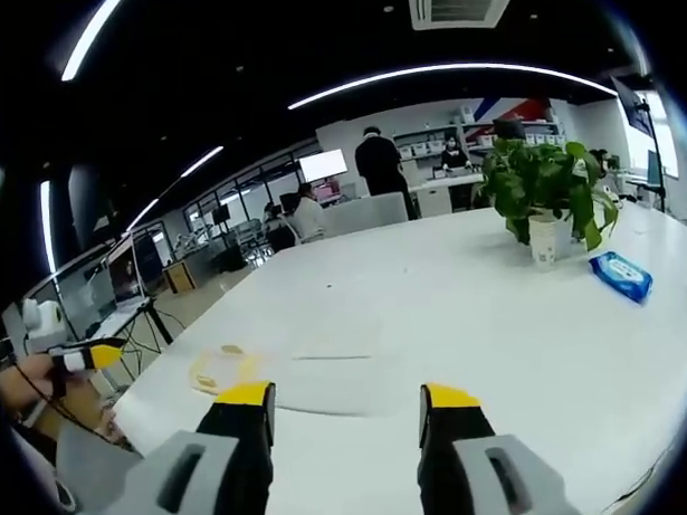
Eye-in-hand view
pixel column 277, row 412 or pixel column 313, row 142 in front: Pixel column 277, row 412
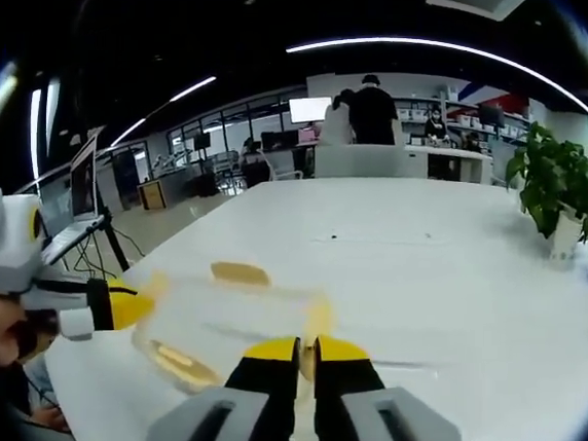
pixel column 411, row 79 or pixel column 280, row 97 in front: Pixel column 411, row 79
